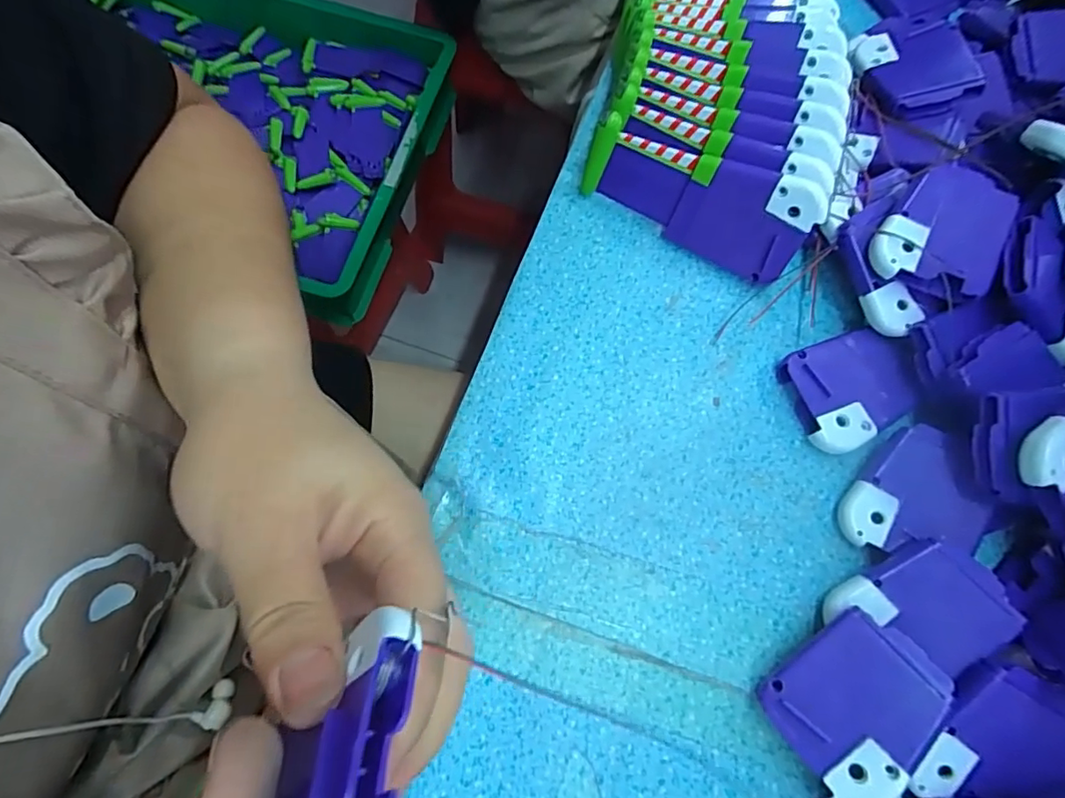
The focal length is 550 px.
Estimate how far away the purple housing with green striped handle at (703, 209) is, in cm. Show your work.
Edge pixels: (586, 163), (804, 239)
True size ≈ 12.1 cm
Size in the image = √((804 - 586)² + (239 - 163)²) = 231 px
Distance = focal length × true size / size in the image = 550 × 12.1 / 231 = 28.8 cm
